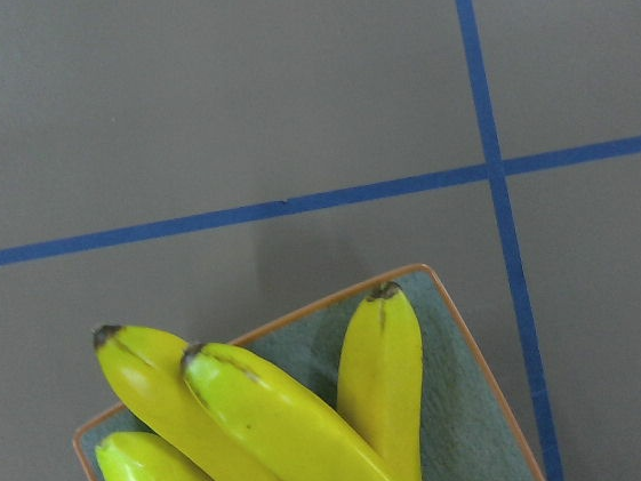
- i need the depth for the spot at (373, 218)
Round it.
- 13 in
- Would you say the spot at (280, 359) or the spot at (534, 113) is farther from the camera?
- the spot at (534, 113)
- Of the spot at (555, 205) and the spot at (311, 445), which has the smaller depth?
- the spot at (311, 445)
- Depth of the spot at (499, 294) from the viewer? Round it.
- 13 in
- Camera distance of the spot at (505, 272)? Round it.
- 13 in
